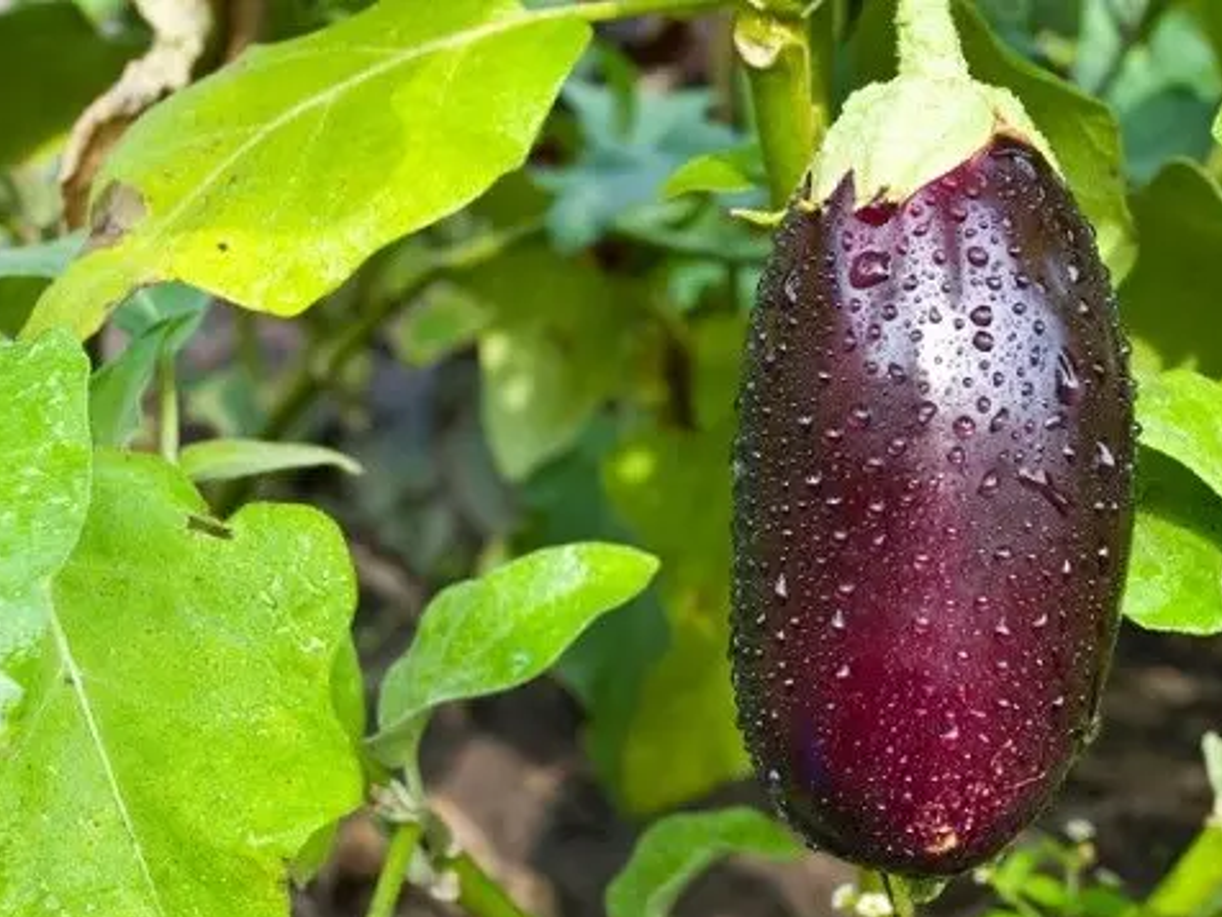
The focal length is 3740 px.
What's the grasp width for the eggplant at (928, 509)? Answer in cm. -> 8.0cm
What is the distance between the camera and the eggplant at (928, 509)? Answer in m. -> 0.753m
